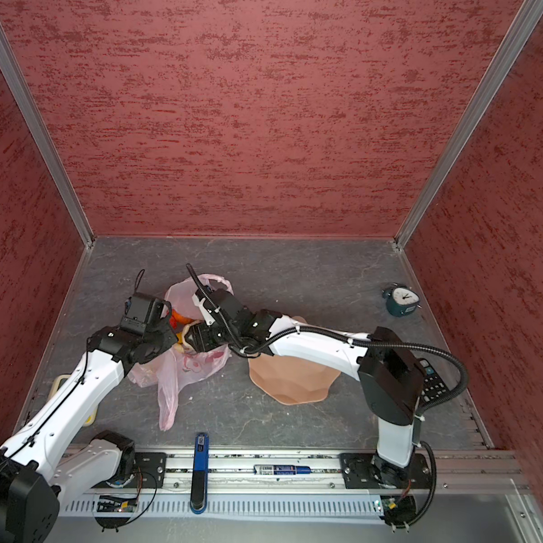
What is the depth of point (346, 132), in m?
0.947
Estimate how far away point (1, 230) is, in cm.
80.3
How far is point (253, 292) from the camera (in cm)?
108.3
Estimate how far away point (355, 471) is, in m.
0.750
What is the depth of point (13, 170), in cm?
84.8
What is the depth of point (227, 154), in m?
0.996
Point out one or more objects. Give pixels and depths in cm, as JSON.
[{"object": "small teal alarm clock", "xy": [402, 300], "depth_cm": 101.8}, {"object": "blue black handheld tool", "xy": [198, 503], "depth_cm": 67.0}]
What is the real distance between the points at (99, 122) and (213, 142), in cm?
32.5
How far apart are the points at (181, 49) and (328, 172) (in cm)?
55.1
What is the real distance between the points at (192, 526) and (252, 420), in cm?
25.2
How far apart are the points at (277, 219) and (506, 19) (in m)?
0.755
